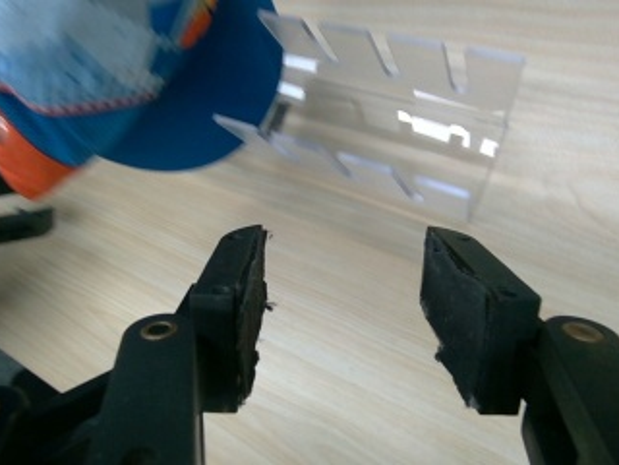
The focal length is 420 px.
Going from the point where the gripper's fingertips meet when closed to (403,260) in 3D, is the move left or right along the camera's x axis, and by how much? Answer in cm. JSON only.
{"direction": "right", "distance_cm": 4.8}

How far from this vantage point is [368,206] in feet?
0.875

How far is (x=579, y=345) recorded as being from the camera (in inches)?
2.56

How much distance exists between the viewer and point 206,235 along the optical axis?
1.006 ft

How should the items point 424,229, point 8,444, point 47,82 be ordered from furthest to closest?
point 424,229 > point 47,82 > point 8,444

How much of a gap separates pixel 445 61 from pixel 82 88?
160 mm

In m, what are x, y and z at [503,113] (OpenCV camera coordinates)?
(0.111, -0.068, 0.239)

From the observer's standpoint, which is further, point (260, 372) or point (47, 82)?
point (260, 372)

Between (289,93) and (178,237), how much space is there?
132mm

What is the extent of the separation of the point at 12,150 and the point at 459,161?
0.221 m

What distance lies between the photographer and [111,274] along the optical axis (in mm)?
331

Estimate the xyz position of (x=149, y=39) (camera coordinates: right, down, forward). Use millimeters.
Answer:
(-52, -63, 137)

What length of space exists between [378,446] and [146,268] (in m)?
0.206

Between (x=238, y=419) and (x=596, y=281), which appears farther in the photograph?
(x=238, y=419)

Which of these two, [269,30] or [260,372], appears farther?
[260,372]

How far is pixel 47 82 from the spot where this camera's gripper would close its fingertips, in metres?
0.101

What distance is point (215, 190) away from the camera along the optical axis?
0.309 metres

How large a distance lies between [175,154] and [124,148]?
0.100 feet

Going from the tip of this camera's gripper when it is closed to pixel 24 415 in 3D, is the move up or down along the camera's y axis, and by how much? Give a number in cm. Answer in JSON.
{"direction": "down", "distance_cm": 1.8}

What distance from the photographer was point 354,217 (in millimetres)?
268

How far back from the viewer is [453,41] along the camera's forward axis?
265 mm

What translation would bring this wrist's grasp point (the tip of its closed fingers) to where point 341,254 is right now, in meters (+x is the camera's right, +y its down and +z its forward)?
(0.012, 0.008, 0.155)

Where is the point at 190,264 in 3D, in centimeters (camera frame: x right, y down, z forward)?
(-8.7, 2.3, 30.7)

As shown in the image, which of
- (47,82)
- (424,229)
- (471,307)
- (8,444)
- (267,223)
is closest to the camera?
(8,444)

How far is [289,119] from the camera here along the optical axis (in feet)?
0.958

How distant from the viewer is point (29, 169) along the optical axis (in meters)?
0.158

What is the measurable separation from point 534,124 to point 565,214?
5.4cm
